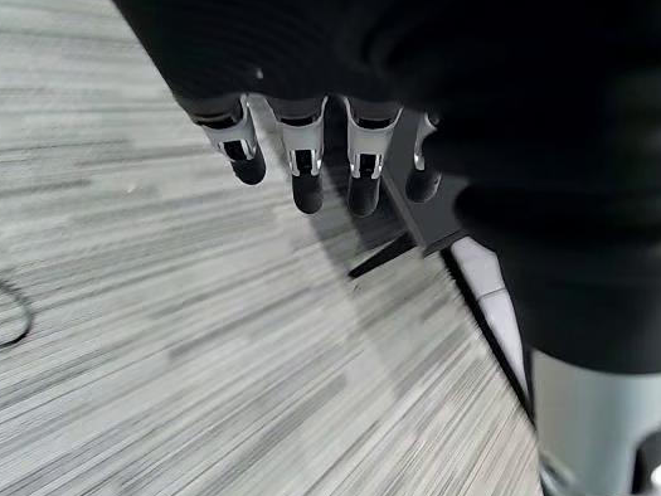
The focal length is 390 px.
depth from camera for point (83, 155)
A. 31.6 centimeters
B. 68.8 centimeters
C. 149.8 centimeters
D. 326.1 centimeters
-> B
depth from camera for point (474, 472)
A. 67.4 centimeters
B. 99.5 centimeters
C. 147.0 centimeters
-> B
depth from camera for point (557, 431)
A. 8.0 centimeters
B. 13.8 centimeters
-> A
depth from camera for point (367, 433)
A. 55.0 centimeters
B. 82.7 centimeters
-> B
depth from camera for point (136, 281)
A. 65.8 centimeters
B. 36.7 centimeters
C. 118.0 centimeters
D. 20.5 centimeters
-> A
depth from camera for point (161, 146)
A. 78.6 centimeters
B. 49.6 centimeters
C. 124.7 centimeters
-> A
